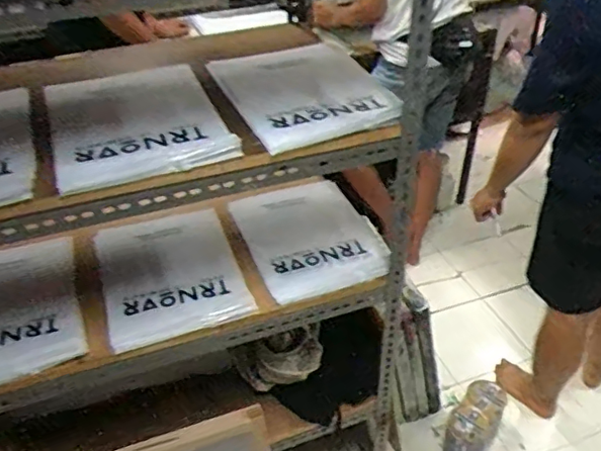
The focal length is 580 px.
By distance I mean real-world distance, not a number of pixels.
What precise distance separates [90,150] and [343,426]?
33.64 inches

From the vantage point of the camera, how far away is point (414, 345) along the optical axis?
4.994 feet

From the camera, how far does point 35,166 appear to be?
2.522ft

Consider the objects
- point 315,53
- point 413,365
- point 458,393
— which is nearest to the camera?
point 315,53

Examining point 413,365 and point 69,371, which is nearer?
point 69,371

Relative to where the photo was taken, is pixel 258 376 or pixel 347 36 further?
pixel 347 36

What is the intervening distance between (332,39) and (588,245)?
103.0cm

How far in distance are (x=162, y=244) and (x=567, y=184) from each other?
871mm

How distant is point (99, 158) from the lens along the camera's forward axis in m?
0.813

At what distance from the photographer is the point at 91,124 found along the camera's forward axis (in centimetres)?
87.5

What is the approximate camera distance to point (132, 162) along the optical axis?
80.0cm

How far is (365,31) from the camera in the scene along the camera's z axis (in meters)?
1.934

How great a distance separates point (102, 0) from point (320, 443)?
4.155ft

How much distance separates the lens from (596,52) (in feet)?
3.425

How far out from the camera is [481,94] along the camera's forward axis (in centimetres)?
225.4

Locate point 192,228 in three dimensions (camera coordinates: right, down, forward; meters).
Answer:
(-0.225, 0.005, 1.209)

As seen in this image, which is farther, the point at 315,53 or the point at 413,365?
the point at 413,365

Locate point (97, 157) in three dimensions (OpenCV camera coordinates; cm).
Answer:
(-28.5, -9.6, 81.3)

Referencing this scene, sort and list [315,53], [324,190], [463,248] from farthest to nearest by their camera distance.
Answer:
1. [463,248]
2. [324,190]
3. [315,53]

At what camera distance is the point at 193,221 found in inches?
47.74

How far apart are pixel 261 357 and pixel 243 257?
244 mm

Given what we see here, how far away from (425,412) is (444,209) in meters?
1.141

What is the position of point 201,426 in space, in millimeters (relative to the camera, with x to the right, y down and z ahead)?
(-194, 394, 1138)
